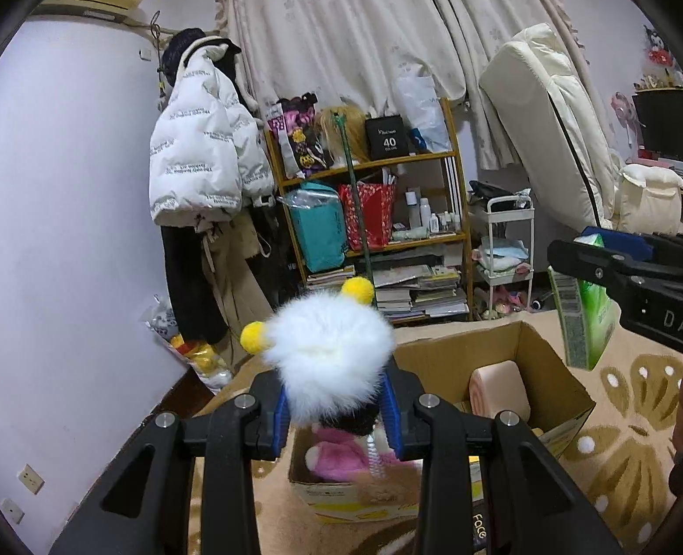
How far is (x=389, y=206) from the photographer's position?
39.23 inches

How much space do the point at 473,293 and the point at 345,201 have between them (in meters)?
0.688

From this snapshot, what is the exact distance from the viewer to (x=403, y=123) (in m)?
0.880

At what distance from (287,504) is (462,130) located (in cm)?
141.5

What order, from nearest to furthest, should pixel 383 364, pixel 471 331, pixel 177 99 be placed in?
pixel 383 364 → pixel 471 331 → pixel 177 99

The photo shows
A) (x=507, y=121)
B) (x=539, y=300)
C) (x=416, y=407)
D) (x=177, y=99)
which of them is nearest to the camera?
(x=416, y=407)

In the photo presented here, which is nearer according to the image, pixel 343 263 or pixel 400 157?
pixel 400 157

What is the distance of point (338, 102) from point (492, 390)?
3.944ft

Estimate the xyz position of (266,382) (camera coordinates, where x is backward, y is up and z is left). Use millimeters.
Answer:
(-88, -37, 27)

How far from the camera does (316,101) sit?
0.870 m

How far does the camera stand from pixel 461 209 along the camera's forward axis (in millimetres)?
960

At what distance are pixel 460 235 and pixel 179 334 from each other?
1.164 meters

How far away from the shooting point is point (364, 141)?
94.0cm

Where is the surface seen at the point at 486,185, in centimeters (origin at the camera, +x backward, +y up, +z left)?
(-79.4, 31.6, -49.8)

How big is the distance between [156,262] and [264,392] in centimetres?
117.8

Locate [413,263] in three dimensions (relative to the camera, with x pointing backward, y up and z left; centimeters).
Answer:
(-110.7, 6.0, -30.2)

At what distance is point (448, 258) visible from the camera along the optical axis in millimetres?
1088

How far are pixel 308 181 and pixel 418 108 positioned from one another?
51.3 cm

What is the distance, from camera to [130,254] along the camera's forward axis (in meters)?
0.841

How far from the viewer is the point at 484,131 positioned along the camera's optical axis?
95.1cm

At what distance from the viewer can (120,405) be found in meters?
0.678

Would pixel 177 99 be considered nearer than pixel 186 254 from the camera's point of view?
Yes

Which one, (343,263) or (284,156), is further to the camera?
(343,263)
